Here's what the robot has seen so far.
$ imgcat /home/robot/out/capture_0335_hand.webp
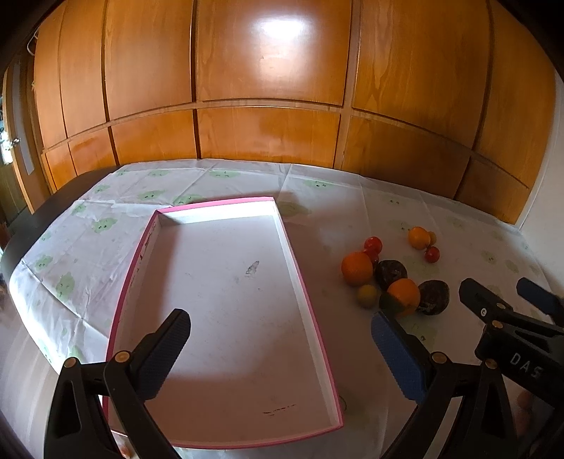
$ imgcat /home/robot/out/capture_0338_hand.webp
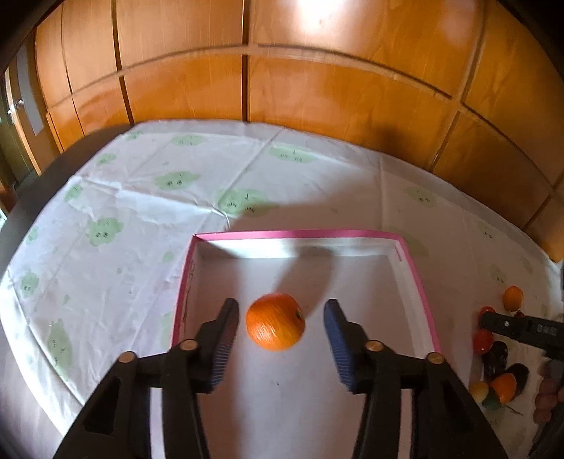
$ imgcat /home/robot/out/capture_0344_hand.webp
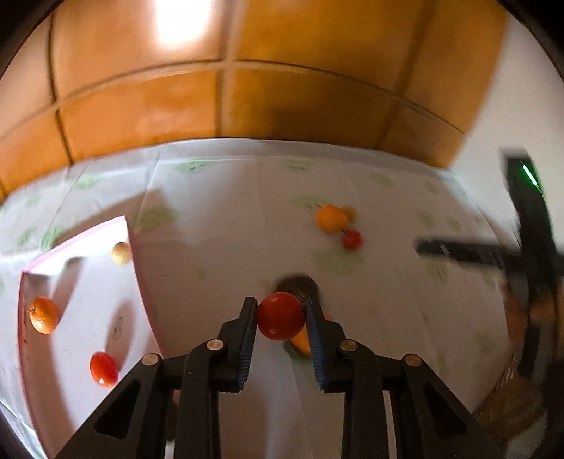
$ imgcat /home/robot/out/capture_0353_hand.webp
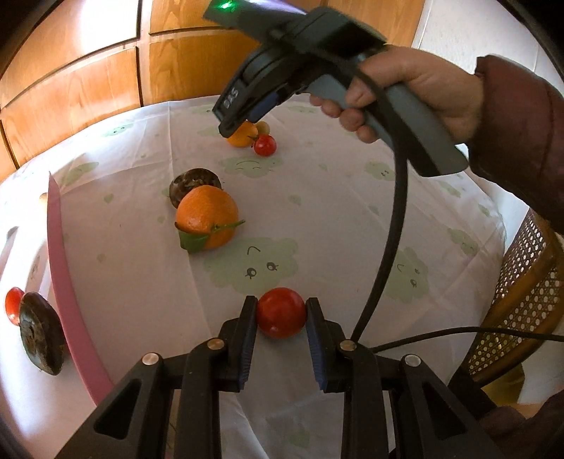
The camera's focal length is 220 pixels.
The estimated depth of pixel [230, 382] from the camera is 0.064 meters.
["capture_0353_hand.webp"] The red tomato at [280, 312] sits 0.107 meters from the camera.
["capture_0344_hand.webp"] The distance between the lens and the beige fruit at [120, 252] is 0.176 meters.
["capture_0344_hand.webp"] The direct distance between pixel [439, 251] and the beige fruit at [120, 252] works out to 0.312 meters.
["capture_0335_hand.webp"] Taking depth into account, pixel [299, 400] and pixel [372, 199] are 0.379 meters apart.
